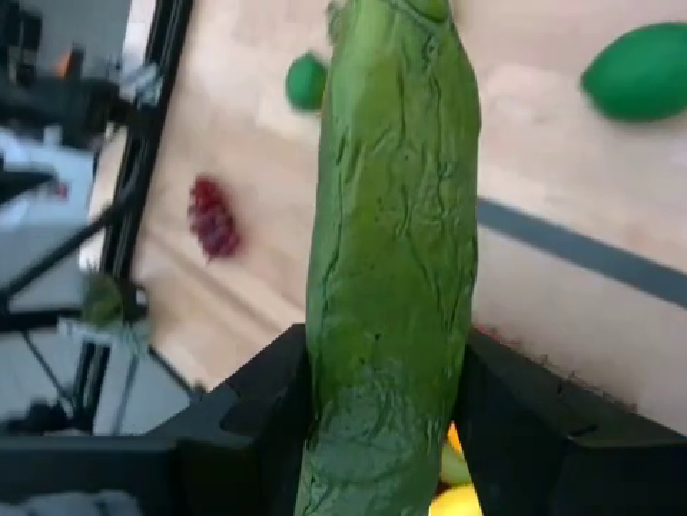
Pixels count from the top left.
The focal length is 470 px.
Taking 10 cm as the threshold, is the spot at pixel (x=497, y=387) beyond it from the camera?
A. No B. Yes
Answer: A.
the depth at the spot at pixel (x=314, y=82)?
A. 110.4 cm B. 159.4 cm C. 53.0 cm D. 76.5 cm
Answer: C.
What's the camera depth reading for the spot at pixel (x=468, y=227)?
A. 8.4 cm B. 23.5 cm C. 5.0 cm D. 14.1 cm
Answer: A.
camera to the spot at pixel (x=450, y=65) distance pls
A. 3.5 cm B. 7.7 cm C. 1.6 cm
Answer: B.
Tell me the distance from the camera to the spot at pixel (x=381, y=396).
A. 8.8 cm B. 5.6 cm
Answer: A.
